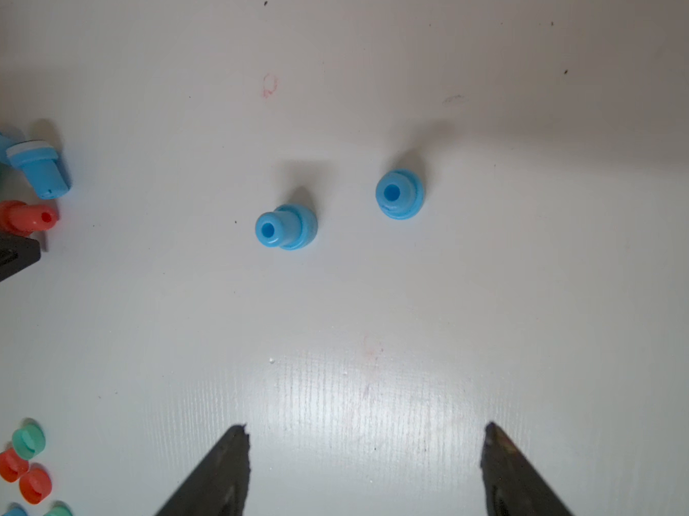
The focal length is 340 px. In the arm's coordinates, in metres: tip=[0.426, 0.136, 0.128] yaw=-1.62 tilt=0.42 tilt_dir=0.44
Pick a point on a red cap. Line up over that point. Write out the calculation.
Red cap: pixel (35, 483)
Spot straight below the gripper: (406, 325)
Offset right in the picture ≈ -0.316 m
Offset up in the picture ≈ -0.152 m
Picture right, in the arm's axes = (cos(yaw), sin(yaw)) = (cos(-1.62), sin(-1.62)) = (-0.049, -0.999)
Picture up, in the arm's axes = (-sin(yaw), cos(yaw)) = (0.999, -0.049)
Move = offset right · picture right + offset up · picture up = -0.316 · (-0.049, -0.999) + (-0.152) · (0.999, -0.049) = (-0.136, 0.323) m
New position = tip + move = (0.426, 0.136) + (-0.136, 0.323) = (0.290, 0.459) m
Distance to move = √((-0.136)² + 0.323²) = 0.350 m
Already lined up (within 0.02 m)? 0.350 ≥ 0.02, so no
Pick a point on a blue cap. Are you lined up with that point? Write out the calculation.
Blue cap: pixel (399, 187)
Spot straight below the gripper: (406, 325)
Offset right in the picture ≈ -0.001 m
Offset up in the picture ≈ 0.074 m
Picture right, in the arm's axes = (cos(yaw), sin(yaw)) = (cos(-1.62), sin(-1.62)) = (-0.049, -0.999)
Picture up, in the arm's axes = (-sin(yaw), cos(yaw)) = (0.999, -0.049)
Move = offset right · picture right + offset up · picture up = -0.001 · (-0.049, -0.999) + 0.074 · (0.999, -0.049) = (0.074, -0.003) m
New position = tip + move = (0.426, 0.136) + (0.074, -0.003) = (0.500, 0.133) m
Distance to move = √(0.074² + (-0.003)²) = 0.074 m
Lined up (within 0.02 m)? 0.074 ≥ 0.02, so no
